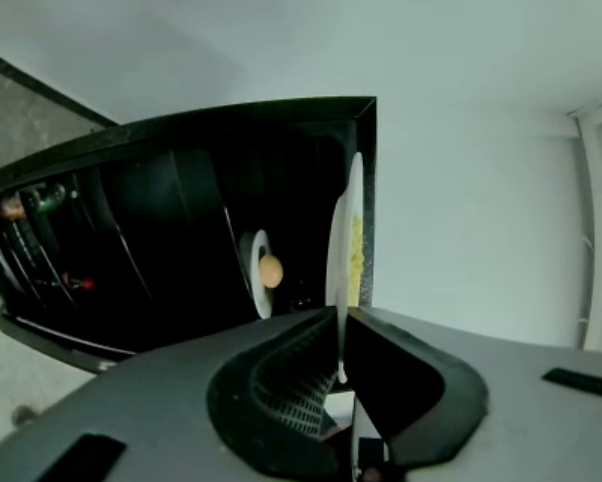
What's the distance from my viewpoint to pixel x=410, y=112?
A. 583mm B. 869mm

B

Pixel x=462, y=94 — depth?
A. 401mm B. 723mm C. 2349mm D. 1303mm

B

Depth estimate for pixel x=399, y=306, please.
A. 4315mm B. 2054mm C. 978mm

C

Give me the range from the camera to pixel x=548, y=241.
A. 861mm B. 2538mm C. 502mm D. 1478mm

A

Check: pixel x=538, y=213 nearer than 2000mm to camera?
A. Yes B. No

A

At what distance from the camera does pixel x=428, y=151 appear?
A. 2471mm B. 4119mm C. 1483mm D. 890mm

D

